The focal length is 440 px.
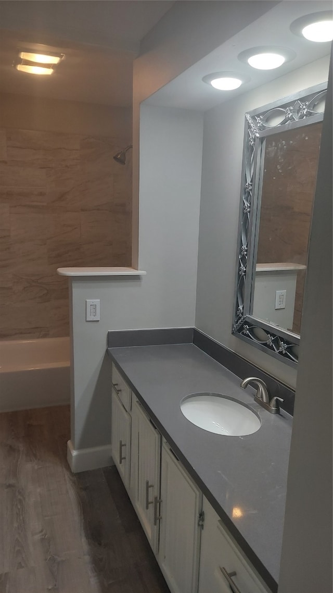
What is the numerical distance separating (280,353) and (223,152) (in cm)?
109

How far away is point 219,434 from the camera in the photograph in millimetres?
1555

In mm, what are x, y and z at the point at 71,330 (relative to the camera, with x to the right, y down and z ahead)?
(-538, 190, 2479)

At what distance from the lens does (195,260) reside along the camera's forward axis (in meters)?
2.62

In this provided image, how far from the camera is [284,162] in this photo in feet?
5.75

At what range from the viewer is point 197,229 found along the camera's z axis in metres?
2.58

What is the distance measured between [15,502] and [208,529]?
56.6 inches

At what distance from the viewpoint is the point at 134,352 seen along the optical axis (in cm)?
246

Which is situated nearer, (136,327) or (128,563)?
(128,563)

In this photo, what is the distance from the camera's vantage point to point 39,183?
3.79m

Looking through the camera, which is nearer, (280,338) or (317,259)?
(317,259)

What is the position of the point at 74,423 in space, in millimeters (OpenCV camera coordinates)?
(-548, 759, 2611)

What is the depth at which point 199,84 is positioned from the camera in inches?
77.0

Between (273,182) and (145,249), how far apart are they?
0.92 meters

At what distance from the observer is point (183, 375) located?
2.12 m

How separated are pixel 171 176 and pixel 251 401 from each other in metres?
1.34

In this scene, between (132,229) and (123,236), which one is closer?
(132,229)

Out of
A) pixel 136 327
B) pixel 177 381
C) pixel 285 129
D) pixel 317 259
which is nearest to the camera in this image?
pixel 317 259

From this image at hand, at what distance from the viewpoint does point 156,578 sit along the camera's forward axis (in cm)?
191

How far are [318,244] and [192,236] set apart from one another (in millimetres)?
1960

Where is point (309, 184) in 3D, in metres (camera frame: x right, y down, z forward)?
(0.53, -0.41, 1.61)

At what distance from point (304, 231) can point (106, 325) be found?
1.28m

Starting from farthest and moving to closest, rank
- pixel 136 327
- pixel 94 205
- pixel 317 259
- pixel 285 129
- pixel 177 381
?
1. pixel 94 205
2. pixel 136 327
3. pixel 177 381
4. pixel 285 129
5. pixel 317 259
